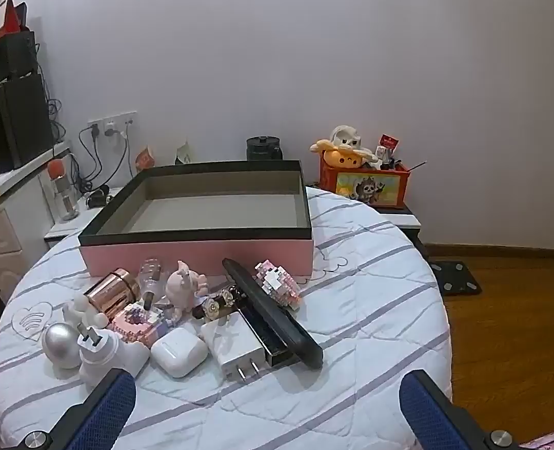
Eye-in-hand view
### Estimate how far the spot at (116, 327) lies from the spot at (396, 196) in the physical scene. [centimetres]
Approximately 114.6 centimetres

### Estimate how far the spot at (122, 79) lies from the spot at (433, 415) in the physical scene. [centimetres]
Approximately 145.3 centimetres

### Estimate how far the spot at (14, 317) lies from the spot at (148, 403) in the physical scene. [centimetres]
Approximately 24.1 centimetres

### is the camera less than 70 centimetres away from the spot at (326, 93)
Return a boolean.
False

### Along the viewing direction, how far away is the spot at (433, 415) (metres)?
Approximately 0.073 metres

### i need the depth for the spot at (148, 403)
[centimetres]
Approximately 20.7 centimetres

